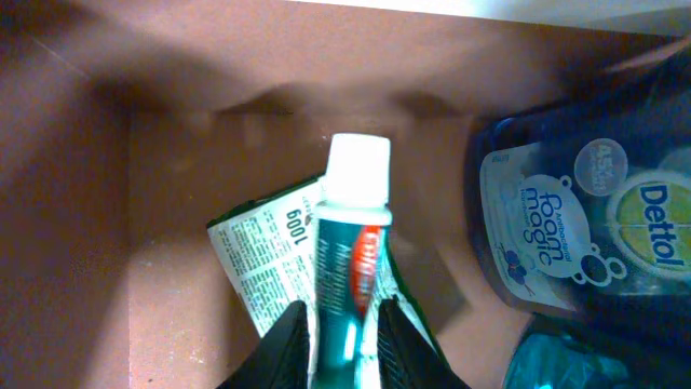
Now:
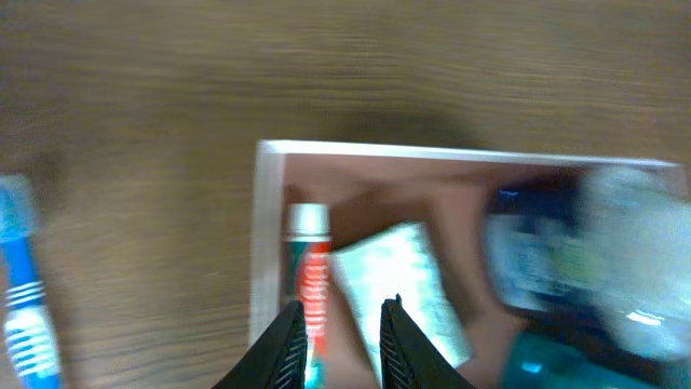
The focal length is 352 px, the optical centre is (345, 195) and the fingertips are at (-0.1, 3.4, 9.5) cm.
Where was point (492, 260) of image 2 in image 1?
[486, 224]
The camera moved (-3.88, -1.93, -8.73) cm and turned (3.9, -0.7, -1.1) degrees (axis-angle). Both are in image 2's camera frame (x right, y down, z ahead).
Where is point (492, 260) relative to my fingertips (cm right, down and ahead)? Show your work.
Match in image 1: (486, 224)
Lens distortion: small
Without the rotation = (486, 224) rotated by (-3.9, 0.7, 1.1) degrees = (491, 251)
Disparity in y = 251 - 260 = -9 px, too small to triangulate
Depth by eye ≈ 23.1 cm
Right of the camera = (x - centre x) * depth / focal length = (492 - 345) * 23.1 / 352 = 9.6 cm
Down from the camera = (y - centre y) * depth / focal length = (260 - 195) * 23.1 / 352 = 4.3 cm
From the fingertips = (right, down, depth) - fingertips = (9.6, 4.3, 23.1) - (-0.1, 3.4, 9.5) = (9.7, 0.9, 13.6) cm
Would the fingertips close on that exact spot? no
